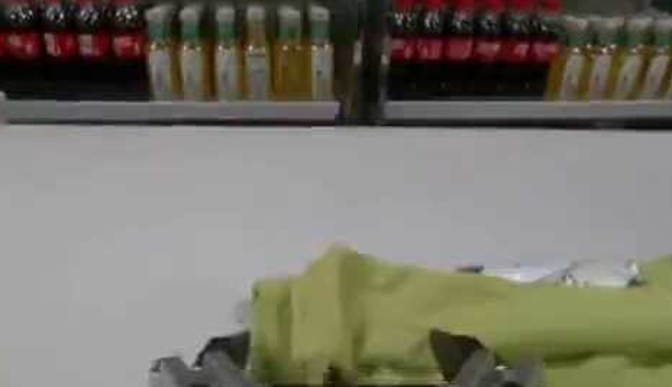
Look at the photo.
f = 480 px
The cloth at (603,329) has a depth from the camera of 24.6 centimeters.
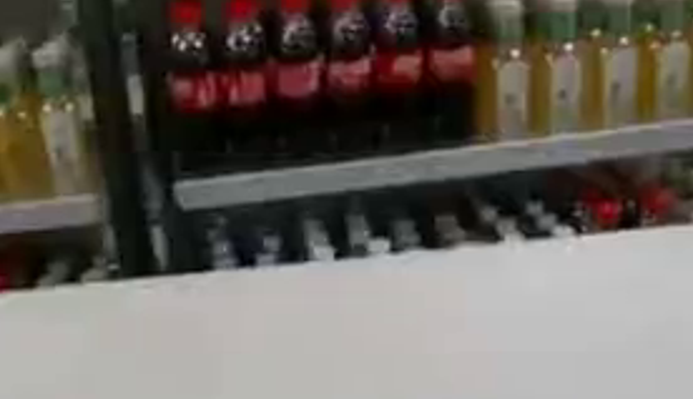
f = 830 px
Pixel (99,139) has a depth from the camera of 101.2 centimeters.
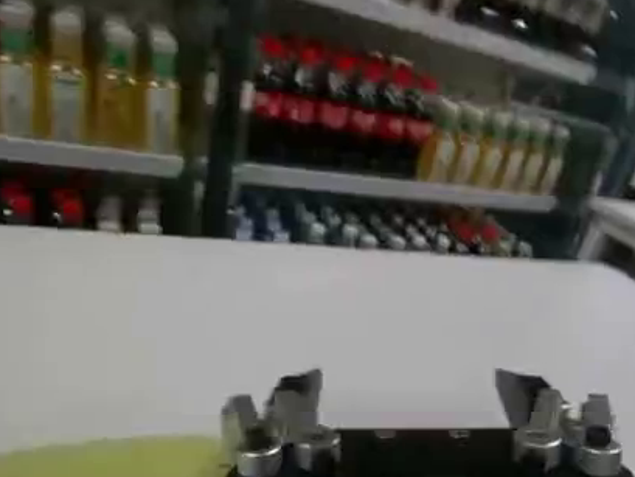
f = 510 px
Pixel (142,317) has a depth from the camera of 39.0 centimeters.
